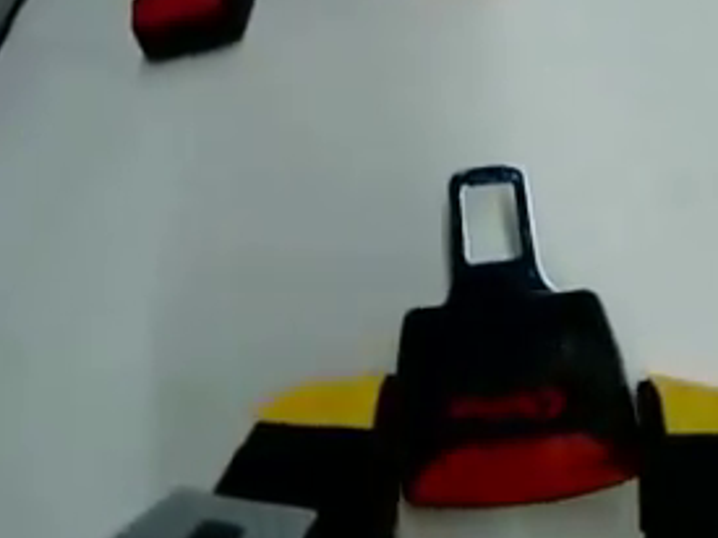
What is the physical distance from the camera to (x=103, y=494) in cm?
14.9

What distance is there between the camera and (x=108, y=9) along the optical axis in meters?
0.261

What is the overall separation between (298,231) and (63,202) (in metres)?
0.110

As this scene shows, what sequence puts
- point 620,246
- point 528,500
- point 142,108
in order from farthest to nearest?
point 142,108, point 620,246, point 528,500

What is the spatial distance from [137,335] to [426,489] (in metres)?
0.107

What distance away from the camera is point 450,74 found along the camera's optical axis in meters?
0.179

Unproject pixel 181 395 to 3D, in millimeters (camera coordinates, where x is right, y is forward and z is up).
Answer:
(-54, 156, -39)

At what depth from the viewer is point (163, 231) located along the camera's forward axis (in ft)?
0.600

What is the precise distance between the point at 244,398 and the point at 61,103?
17.8 centimetres

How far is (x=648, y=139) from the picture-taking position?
0.148 metres

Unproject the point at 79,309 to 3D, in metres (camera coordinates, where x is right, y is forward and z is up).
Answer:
(-0.100, 0.179, -0.019)

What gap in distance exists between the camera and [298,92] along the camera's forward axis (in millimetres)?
193

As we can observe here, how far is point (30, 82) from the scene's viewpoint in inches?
9.95

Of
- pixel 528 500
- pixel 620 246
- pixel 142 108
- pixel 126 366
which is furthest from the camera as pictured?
pixel 142 108

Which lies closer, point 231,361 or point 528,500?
point 528,500

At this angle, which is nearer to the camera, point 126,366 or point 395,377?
point 395,377

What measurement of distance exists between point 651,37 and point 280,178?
5.51 inches

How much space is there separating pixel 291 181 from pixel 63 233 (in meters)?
0.099

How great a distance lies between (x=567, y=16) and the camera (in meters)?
0.177

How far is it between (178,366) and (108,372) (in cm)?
2.9

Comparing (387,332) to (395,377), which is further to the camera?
(387,332)

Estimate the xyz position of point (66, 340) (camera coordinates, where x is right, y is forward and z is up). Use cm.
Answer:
(-10.4, 17.5, -3.0)

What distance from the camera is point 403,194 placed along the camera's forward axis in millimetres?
164
